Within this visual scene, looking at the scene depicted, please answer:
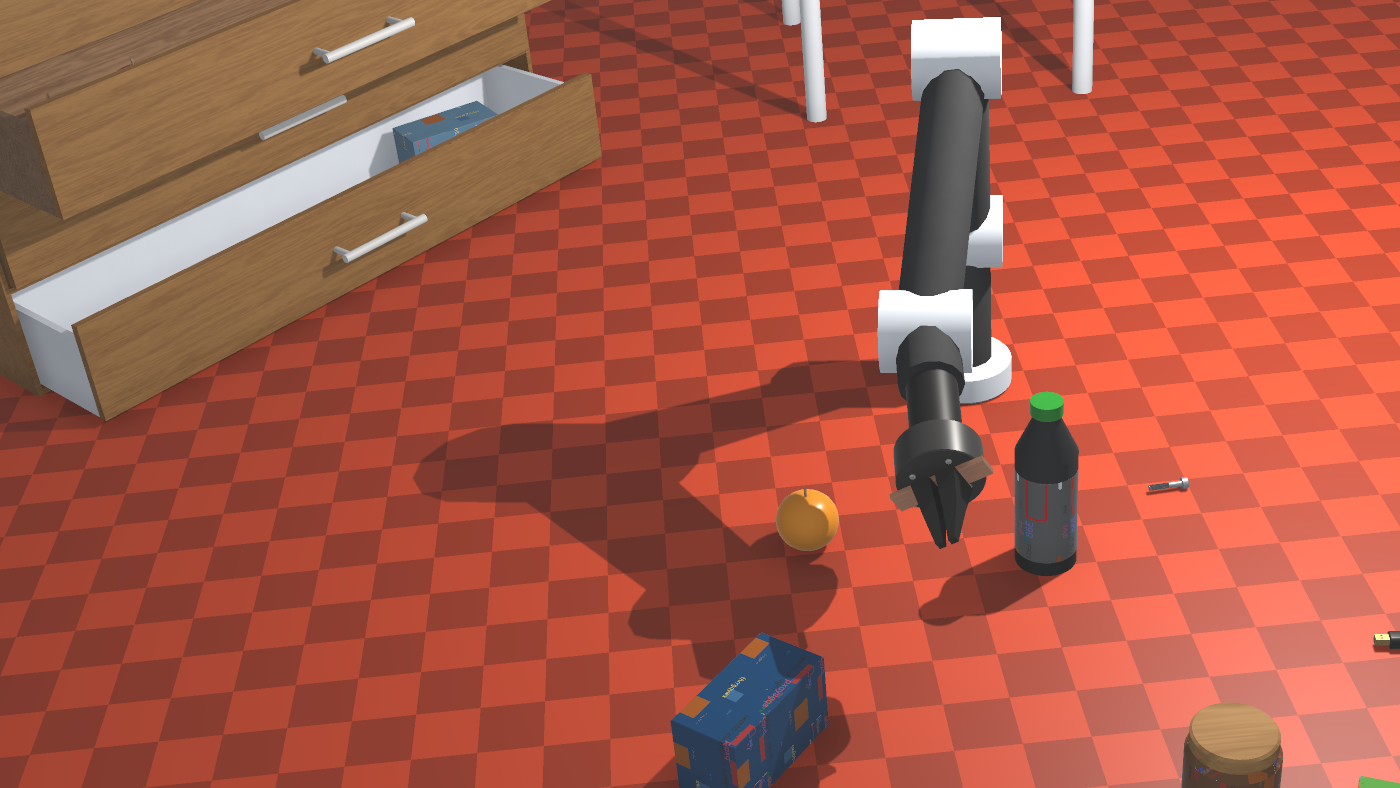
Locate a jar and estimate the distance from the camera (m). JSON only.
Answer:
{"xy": [1232, 748], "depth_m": 1.348}

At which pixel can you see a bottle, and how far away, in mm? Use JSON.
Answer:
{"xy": [1046, 490], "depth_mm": 1681}

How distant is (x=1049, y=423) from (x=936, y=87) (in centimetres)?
32.9

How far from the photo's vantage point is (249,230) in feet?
8.022

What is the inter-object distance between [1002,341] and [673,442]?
0.401m

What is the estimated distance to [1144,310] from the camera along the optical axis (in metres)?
2.121

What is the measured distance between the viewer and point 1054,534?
1.708 m

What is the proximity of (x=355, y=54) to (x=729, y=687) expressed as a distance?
0.985m

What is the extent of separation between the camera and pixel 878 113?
8.676ft

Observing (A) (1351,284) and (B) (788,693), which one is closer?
(B) (788,693)

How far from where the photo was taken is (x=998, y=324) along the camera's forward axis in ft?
6.970

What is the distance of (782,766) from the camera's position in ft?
5.057

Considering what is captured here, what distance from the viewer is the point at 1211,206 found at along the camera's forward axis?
7.604 ft

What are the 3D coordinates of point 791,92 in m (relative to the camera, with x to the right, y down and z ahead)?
(0.135, -0.444, 2.735)

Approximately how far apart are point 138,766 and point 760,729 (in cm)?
55.9

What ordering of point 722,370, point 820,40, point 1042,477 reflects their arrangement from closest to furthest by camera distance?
point 1042,477, point 722,370, point 820,40

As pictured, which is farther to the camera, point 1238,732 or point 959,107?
point 959,107

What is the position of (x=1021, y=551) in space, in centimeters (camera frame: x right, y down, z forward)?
(30.0, 14.7, 173.5)

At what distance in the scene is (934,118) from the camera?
1.711 m
